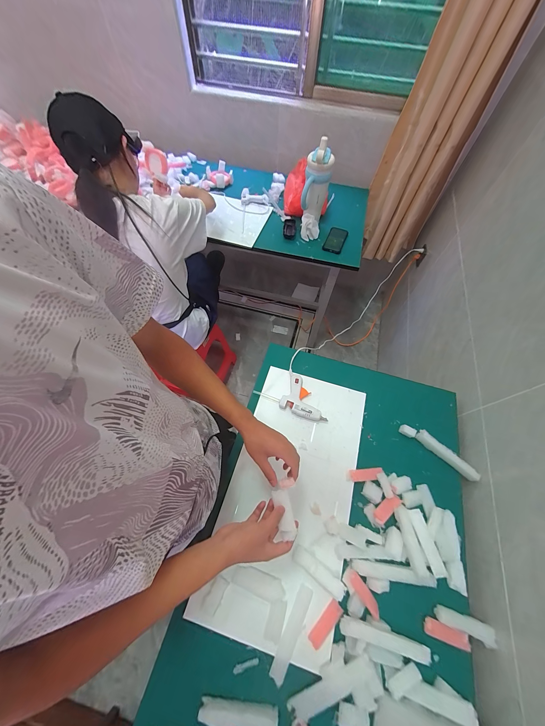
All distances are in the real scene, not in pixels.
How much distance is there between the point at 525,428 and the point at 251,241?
106.4 cm

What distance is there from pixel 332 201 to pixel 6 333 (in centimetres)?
150.8

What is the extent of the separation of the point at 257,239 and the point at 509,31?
1.011m

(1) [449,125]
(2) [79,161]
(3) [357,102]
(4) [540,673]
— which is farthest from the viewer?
(3) [357,102]

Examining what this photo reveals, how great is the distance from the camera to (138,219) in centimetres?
67.0

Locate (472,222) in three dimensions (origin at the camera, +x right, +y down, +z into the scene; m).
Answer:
(0.890, -0.624, 1.075)

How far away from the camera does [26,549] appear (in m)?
0.170

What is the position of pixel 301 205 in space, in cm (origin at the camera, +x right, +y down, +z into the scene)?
(12.3, -68.0, 104.1)

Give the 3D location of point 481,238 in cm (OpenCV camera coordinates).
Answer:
(89.7, -53.5, 103.8)

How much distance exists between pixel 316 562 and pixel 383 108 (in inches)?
71.04

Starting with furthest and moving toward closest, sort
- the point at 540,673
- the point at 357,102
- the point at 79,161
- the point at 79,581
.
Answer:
the point at 357,102 > the point at 79,161 > the point at 540,673 > the point at 79,581

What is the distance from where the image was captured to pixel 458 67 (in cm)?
88.0

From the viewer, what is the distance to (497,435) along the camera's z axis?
608 mm

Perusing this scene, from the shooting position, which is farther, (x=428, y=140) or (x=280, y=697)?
(x=428, y=140)

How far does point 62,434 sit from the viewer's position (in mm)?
184

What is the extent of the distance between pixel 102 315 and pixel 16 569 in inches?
7.81

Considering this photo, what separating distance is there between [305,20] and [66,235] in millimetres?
1586

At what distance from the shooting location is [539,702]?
42.0 centimetres

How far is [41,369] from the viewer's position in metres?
0.177

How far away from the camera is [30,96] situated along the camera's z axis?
130.5 cm

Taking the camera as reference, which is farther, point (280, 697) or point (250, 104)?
point (250, 104)

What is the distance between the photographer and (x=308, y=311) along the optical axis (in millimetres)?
1855

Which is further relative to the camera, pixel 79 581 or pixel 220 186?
pixel 220 186
